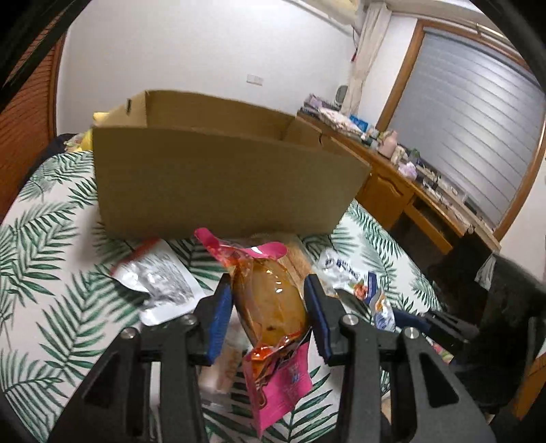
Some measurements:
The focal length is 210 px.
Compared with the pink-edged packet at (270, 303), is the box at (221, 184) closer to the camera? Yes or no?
No.

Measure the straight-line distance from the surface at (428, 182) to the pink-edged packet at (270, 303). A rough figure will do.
Estimated: 178 cm.

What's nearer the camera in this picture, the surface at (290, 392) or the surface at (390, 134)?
Closer: the surface at (290, 392)

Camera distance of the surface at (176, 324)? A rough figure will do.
Its depth is about 7 cm.

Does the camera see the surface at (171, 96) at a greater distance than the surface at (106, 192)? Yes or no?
Yes.

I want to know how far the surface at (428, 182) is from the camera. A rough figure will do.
Roughly 129 cm.

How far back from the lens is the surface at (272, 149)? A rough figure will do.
Depth: 17 cm.

